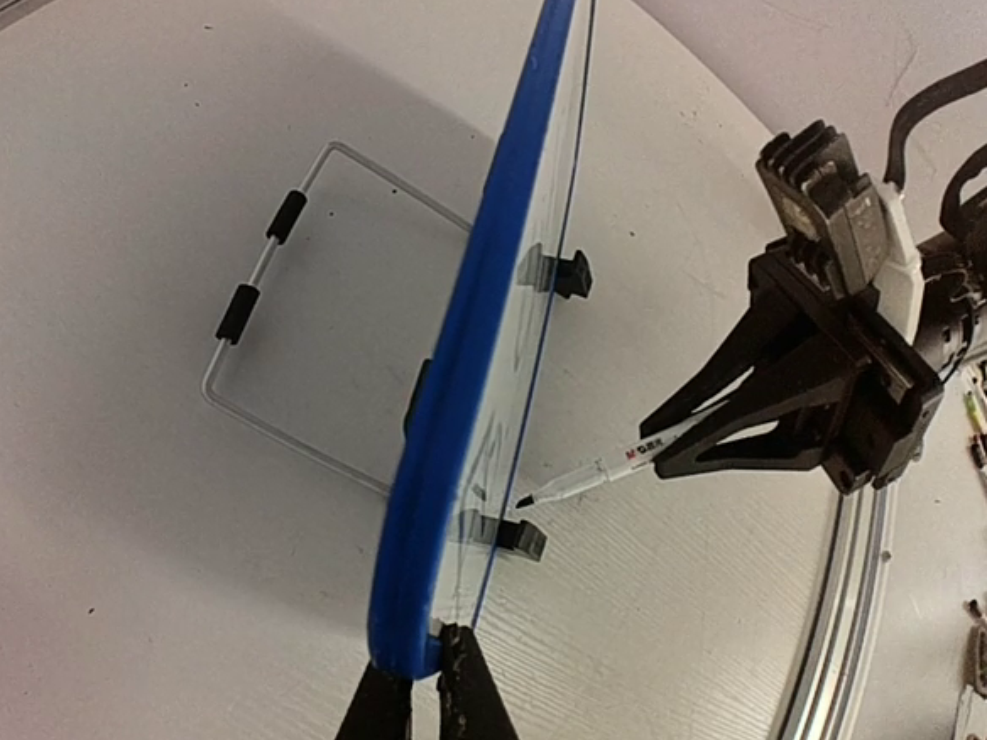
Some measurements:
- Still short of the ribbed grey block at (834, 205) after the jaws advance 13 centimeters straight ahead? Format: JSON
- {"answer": false}
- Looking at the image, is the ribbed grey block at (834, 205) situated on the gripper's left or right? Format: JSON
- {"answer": "right"}
